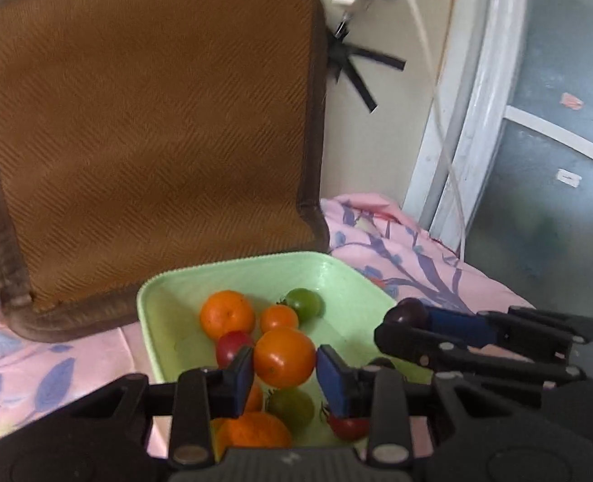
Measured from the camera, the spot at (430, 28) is 17.7 inches away.
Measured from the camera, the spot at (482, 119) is 18.8 inches away.
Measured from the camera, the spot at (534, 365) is 4.2 inches away.
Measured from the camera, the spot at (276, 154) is 14.7 inches away.
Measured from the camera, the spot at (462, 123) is 20.5 inches away.
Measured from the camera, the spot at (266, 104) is 13.3 inches away.
